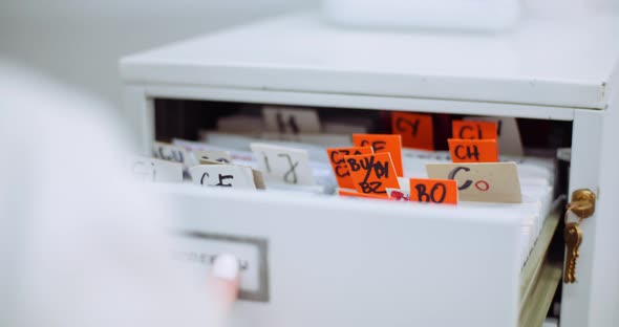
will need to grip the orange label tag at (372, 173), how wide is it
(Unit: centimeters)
3.9

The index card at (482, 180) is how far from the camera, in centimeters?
105.5

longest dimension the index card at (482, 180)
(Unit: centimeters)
8.5

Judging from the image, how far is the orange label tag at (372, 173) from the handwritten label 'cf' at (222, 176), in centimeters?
13.4

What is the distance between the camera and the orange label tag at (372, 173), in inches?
41.4

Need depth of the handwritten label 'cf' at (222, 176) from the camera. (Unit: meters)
1.031

